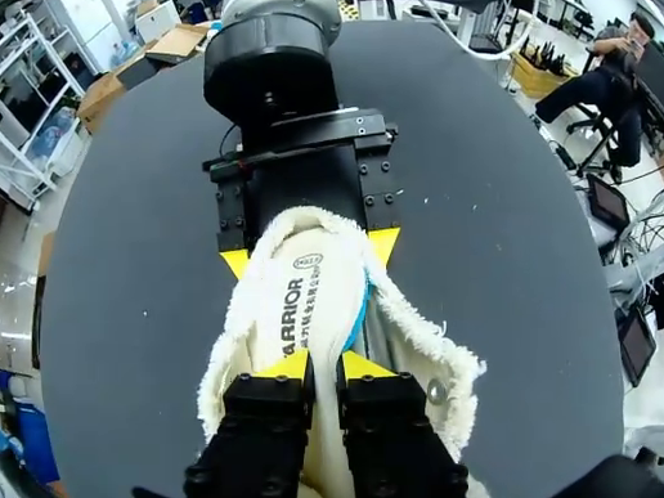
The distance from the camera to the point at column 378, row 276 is 13.4 centimetres.
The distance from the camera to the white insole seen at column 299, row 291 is 12.3 centimetres.
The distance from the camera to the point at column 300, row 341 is 10.9 centimetres.
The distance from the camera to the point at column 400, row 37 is 33.5 centimetres.
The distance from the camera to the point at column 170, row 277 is 20.5 centimetres.
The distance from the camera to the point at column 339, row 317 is 11.0 centimetres.
